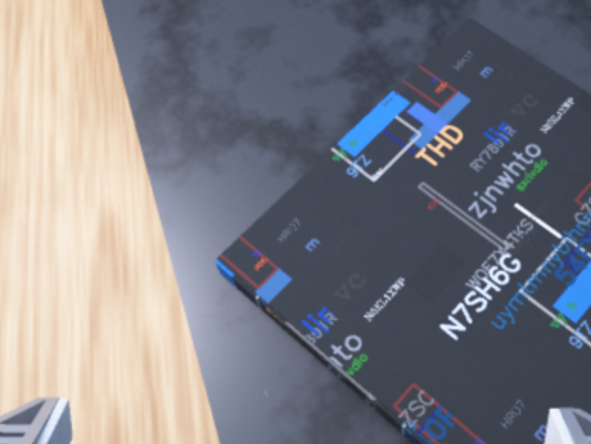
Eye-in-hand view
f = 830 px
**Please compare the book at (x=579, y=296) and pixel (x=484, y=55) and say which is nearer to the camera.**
The book at (x=579, y=296)

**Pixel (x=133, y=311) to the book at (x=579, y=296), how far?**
145 mm

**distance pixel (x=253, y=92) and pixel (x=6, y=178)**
95 mm

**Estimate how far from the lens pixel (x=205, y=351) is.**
270 mm

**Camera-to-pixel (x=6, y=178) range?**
309 mm

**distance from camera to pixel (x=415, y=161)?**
282 mm

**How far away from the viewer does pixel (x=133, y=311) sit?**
280 mm

